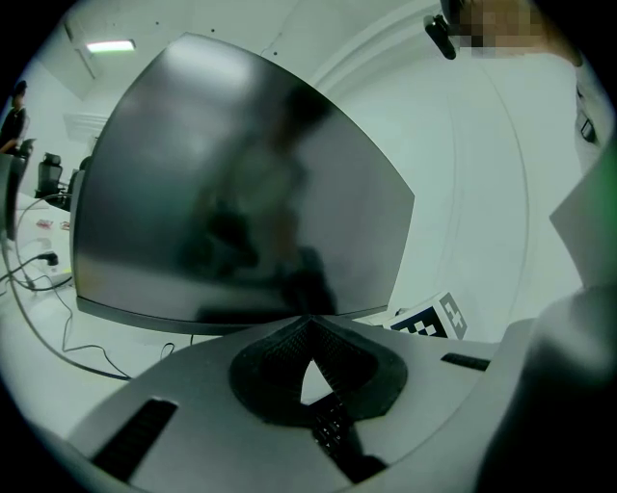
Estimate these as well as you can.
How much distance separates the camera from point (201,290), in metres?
0.133 metres
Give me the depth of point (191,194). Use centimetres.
11.2 centimetres
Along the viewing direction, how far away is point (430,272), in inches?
19.0 inches
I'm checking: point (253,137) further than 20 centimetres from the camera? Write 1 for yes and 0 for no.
0
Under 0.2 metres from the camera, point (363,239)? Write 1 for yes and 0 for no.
0
